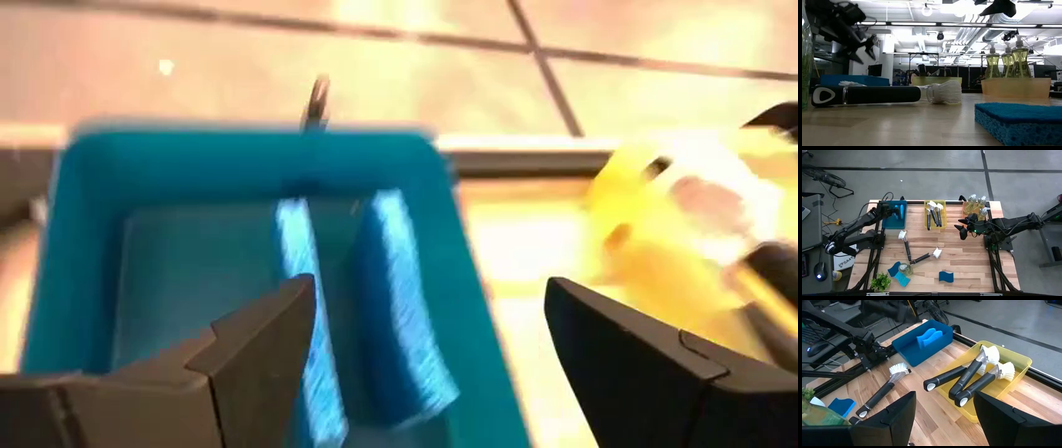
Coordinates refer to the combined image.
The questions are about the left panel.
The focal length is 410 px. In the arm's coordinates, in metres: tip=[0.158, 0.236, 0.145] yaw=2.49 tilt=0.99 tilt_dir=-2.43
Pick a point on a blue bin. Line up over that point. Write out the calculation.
Blue bin: pixel (75, 249)
Going straight down, the gripper lands at: (347, 403)
Offset right in the picture: about -0.134 m
Offset up in the picture: about 0.047 m
Picture right, in the arm's axes = (cos(yaw), sin(yaw)) = (cos(2.49), sin(2.49)) = (-0.795, 0.606)
Picture up, in the arm's axes = (-sin(yaw), cos(yaw)) = (-0.606, -0.795)
Move = offset right * picture right + offset up * picture up = -0.134 * (-0.795, 0.606) + 0.047 * (-0.606, -0.795) = (0.078, -0.119) m
New position = tip + move = (0.158, 0.236) + (0.078, -0.119) = (0.236, 0.117) m
Distance to move = sqrt(0.078^2 + (-0.119)^2) = 0.142 m
Already lined up (within 0.02 m)? 0.142 >= 0.02, so no
